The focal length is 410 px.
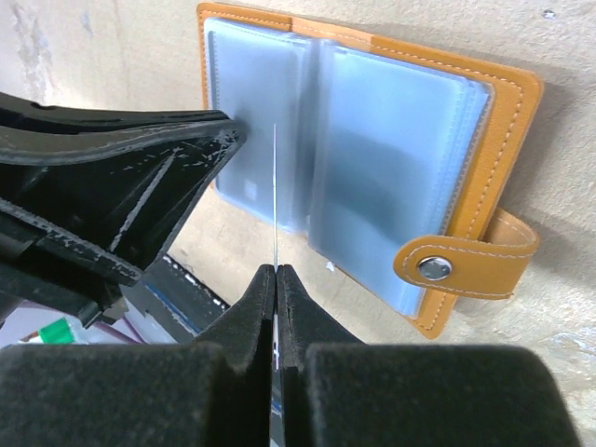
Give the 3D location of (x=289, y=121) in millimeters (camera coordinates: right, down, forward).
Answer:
(-4, -44, 175)

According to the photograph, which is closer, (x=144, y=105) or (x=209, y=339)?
(x=209, y=339)

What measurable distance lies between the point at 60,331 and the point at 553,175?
122.4 cm

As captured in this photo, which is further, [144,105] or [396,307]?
[144,105]

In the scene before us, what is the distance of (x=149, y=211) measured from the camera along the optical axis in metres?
0.173

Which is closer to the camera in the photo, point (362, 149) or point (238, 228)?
point (362, 149)

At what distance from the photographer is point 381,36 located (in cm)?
14.1

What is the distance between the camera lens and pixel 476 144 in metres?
0.125

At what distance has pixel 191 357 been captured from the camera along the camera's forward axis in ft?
0.108

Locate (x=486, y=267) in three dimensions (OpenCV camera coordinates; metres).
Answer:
(0.057, 0.013, 0.124)

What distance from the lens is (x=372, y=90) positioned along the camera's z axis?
140 mm

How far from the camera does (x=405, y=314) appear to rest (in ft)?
0.546

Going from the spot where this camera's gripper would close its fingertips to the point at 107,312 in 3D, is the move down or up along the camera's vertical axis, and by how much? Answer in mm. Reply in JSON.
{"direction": "down", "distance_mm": 18}

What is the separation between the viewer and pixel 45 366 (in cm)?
3.2

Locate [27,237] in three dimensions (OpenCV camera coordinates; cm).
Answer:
(-9.3, 0.5, 13.4)

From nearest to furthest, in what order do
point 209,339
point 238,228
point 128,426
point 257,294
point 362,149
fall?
point 128,426 < point 209,339 < point 257,294 < point 362,149 < point 238,228

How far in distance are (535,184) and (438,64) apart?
4.9cm

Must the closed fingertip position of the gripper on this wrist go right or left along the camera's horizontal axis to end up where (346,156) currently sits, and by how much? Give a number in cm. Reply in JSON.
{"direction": "right", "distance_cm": 2.7}

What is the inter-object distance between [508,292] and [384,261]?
0.047m

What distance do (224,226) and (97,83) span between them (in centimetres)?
16.5

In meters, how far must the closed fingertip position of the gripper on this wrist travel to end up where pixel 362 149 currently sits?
0.055

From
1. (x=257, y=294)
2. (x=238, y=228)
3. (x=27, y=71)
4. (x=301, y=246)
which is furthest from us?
(x=27, y=71)

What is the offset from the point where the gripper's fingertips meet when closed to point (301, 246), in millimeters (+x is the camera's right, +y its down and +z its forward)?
(10, -5, 74)

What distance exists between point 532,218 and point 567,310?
3.5cm

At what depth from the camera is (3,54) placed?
0.458 metres

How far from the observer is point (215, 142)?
0.582 ft

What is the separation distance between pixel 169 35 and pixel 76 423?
0.785ft
